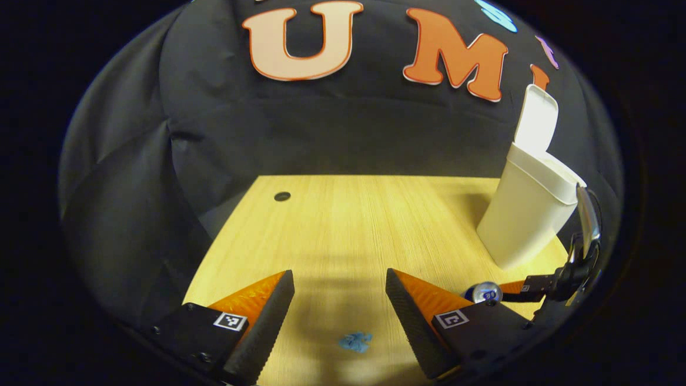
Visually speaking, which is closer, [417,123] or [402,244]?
[402,244]

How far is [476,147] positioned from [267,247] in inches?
27.85

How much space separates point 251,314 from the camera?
0.07 m

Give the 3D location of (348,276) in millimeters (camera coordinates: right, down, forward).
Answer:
(11, 170, 308)

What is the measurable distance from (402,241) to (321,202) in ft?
0.77

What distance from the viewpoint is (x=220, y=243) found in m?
0.36

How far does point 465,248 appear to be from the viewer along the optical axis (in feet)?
1.08

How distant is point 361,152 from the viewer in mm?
568

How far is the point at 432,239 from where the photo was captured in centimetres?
37.0

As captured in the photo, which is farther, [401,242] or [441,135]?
[441,135]

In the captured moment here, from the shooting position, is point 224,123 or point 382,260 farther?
point 224,123

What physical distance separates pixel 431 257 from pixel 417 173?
374 mm

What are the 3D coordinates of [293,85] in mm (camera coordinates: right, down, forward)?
(-133, -334, 424)

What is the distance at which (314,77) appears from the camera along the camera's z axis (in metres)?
0.40

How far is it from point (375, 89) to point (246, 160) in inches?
19.03

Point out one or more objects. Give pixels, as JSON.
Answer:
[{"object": "paper", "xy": [355, 341]}, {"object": "white bin", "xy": [523, 211]}]

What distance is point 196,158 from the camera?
0.48 m

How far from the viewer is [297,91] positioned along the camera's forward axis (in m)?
0.44
